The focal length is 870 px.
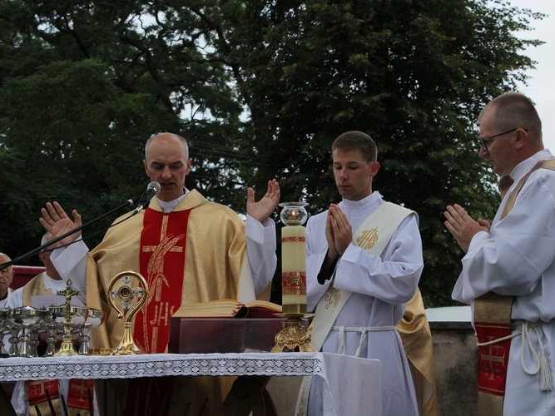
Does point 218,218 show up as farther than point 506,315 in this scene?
Yes

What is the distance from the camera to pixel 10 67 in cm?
2070

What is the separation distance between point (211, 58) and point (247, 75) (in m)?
5.70

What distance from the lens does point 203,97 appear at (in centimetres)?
2378

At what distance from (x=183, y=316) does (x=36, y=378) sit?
68 centimetres

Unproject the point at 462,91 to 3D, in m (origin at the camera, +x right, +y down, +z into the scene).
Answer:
(3.75, -2.36, 17.58)

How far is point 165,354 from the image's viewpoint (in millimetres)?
3373

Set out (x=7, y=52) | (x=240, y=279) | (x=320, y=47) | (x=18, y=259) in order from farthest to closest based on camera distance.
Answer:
(x=7, y=52), (x=320, y=47), (x=240, y=279), (x=18, y=259)

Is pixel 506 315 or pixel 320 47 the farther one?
pixel 320 47

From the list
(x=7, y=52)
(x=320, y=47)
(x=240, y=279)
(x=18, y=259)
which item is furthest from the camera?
(x=7, y=52)

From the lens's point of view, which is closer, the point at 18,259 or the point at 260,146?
the point at 18,259

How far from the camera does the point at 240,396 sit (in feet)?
12.1

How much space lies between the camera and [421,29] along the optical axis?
56.3 ft

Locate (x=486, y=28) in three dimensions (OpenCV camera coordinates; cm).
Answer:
(459, -394, 1905)

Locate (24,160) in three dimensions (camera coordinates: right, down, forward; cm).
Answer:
(-535, -99, 1831)

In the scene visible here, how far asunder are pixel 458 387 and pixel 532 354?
3214 mm

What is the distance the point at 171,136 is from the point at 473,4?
50.5ft

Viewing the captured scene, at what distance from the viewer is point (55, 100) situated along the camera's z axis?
60.4 ft

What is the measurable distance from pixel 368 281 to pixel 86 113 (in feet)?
49.6

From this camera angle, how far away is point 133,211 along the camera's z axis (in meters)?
4.36

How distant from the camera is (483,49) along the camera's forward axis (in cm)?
1878

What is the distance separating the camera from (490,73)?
1805 centimetres

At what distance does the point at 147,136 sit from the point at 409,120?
22.2 feet
